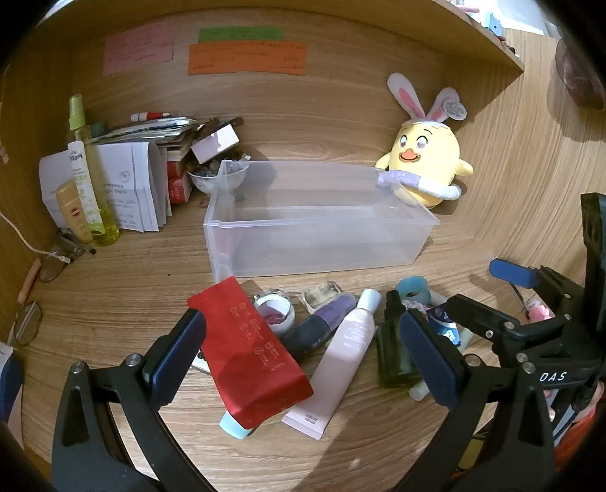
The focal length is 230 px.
camera distance: the red pouch located at (250, 352) less than the bowl located at (205, 183)? Reply YES or NO. YES
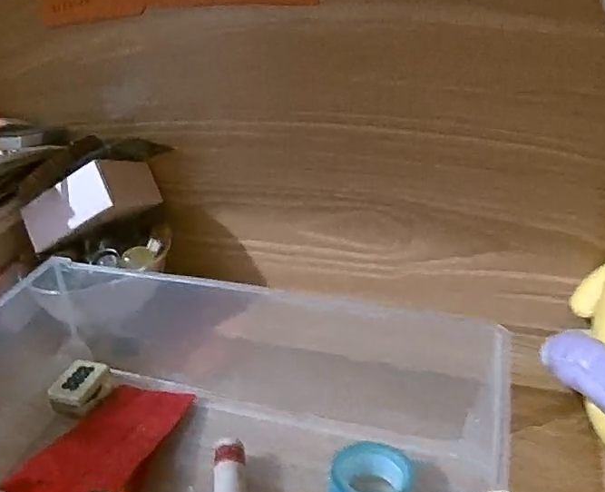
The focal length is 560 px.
camera distance: the spot at pixel (42, 464) less than the spot at pixel (542, 425)? Reply YES or NO. YES
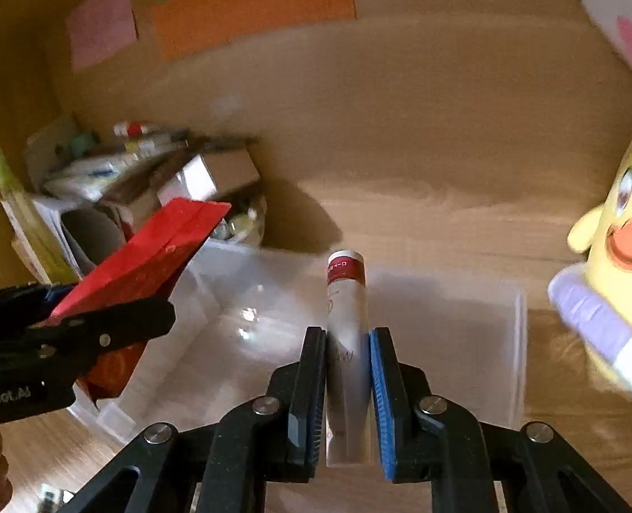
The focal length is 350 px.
camera distance: the tube located at (346, 307) less than the spot at pixel (518, 205)? Reply YES or NO. YES
